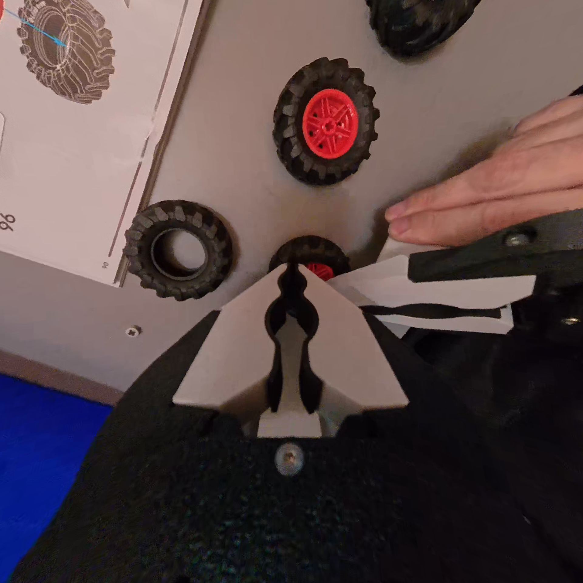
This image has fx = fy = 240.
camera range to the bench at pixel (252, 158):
5.7 in
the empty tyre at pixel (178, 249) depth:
6.1 in
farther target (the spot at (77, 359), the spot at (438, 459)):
the spot at (77, 359)
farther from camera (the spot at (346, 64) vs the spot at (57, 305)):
the spot at (57, 305)
